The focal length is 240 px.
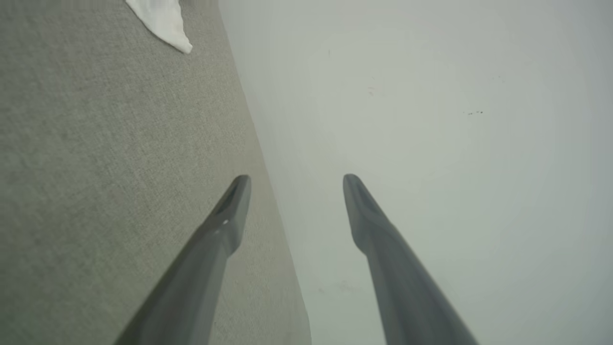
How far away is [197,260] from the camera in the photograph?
0.213 feet

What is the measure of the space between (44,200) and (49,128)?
0.037 meters

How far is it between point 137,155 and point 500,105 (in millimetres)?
748

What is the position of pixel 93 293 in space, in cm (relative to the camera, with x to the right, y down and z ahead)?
(-11.8, 7.2, 12.3)

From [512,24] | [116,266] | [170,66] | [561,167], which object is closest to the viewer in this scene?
[116,266]

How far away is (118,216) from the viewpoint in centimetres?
14.3

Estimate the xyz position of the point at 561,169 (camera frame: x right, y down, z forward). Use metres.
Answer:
(0.732, 0.013, 0.637)

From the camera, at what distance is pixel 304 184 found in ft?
2.317

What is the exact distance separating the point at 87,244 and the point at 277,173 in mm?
573

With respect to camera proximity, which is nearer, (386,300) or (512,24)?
(386,300)

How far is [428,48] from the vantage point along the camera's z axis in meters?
0.531

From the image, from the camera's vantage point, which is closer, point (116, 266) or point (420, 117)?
point (116, 266)

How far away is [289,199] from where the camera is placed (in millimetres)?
733

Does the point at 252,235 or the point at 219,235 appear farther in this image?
the point at 252,235

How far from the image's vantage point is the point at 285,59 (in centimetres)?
56.0

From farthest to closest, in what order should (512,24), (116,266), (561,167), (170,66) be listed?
(561,167), (512,24), (170,66), (116,266)

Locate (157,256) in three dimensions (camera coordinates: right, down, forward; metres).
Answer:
(-0.107, 0.066, 0.166)

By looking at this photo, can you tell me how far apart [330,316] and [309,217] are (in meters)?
0.533

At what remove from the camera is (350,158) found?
0.660 metres

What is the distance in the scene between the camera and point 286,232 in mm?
788

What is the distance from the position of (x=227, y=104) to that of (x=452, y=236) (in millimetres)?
810

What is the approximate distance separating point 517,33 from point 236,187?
2.355 ft

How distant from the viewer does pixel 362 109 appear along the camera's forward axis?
1.967 feet
